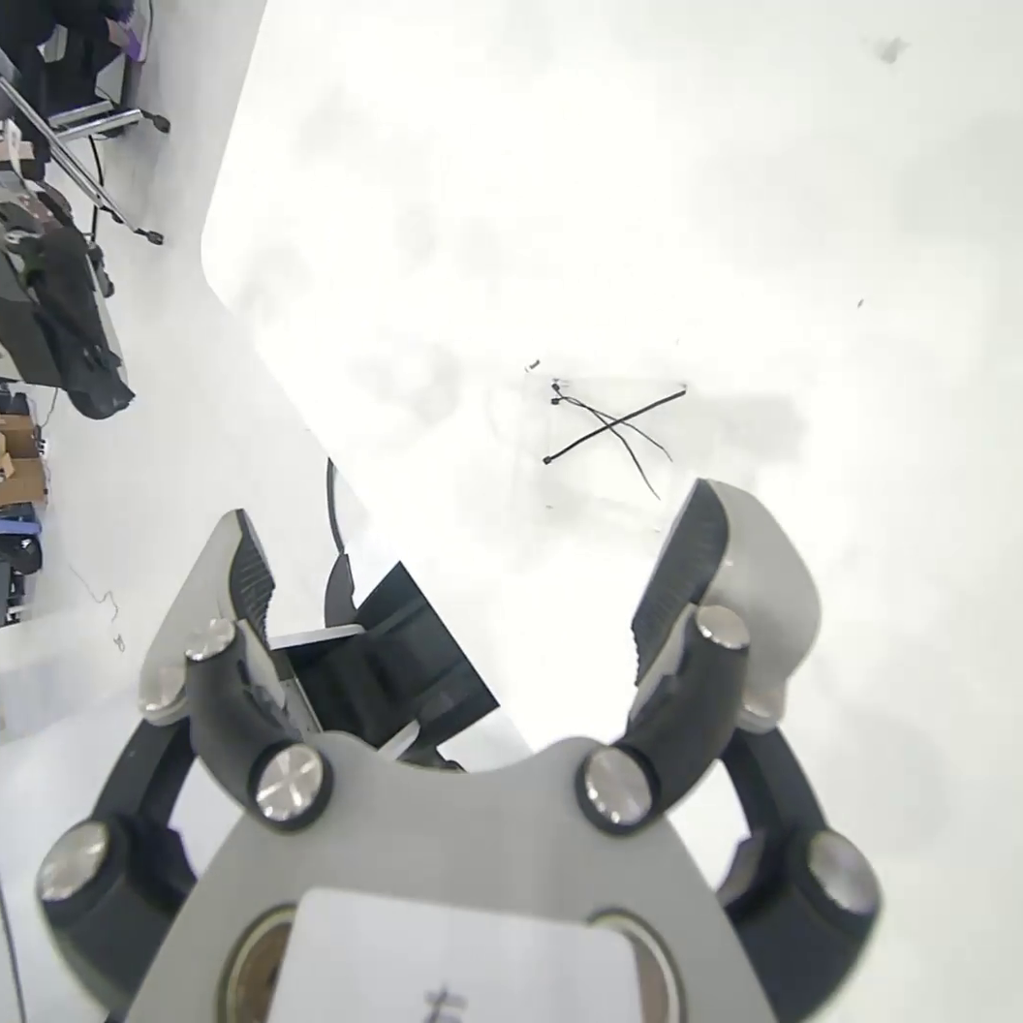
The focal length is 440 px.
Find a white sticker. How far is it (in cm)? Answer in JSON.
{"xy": [365, 957], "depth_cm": 4.5}
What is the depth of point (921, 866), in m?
0.209
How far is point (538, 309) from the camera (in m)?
0.298
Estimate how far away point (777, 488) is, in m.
0.229
